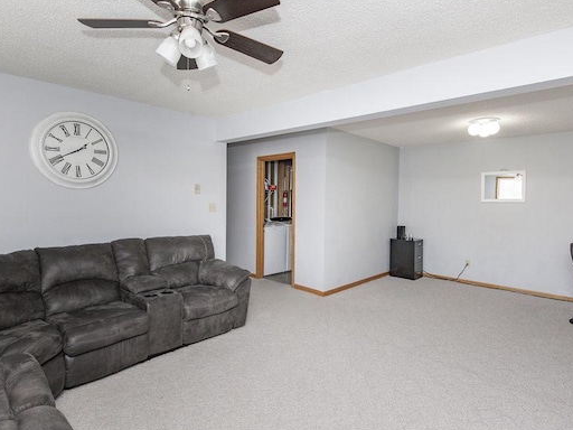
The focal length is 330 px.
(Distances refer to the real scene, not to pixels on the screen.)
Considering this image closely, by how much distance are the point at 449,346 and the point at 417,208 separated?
131 inches

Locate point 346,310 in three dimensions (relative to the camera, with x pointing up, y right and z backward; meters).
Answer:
(-1.17, 0.73, -4.12)

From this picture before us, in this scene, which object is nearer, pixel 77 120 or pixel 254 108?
pixel 77 120

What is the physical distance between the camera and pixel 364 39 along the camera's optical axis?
85.6 inches

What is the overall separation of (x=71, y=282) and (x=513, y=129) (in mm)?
5470

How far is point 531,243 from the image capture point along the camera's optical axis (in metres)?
5.00

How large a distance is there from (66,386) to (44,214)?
5.32ft

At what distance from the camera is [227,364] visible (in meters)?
2.78

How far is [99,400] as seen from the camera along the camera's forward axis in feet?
7.47

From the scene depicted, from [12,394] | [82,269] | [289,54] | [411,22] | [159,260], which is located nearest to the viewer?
[12,394]

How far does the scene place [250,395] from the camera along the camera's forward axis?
2358 millimetres

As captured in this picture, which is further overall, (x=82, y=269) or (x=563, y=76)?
(x=82, y=269)

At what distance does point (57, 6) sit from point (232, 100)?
1876 mm

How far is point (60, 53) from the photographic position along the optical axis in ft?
7.97

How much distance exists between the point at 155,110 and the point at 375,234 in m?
3.86

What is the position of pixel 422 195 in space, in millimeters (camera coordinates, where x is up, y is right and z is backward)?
(360, 2443, -6037)

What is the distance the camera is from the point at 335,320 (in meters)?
3.78

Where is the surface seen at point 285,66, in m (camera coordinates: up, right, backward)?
(1.19, -0.01, -2.63)

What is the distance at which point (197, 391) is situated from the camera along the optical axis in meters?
2.40

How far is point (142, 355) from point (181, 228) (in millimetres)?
1770

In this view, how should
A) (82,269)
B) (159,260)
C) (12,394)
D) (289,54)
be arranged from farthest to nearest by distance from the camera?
(159,260) > (82,269) > (289,54) > (12,394)

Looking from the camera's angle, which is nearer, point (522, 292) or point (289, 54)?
point (289, 54)

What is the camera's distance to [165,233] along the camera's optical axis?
13.2 feet
